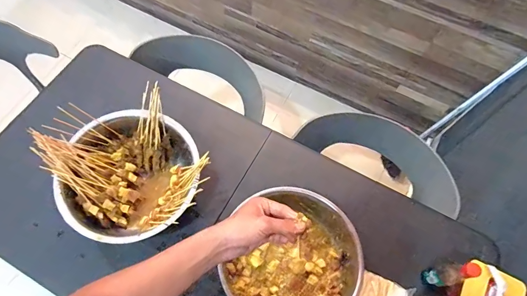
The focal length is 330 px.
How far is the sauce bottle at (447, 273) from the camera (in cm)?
65.3
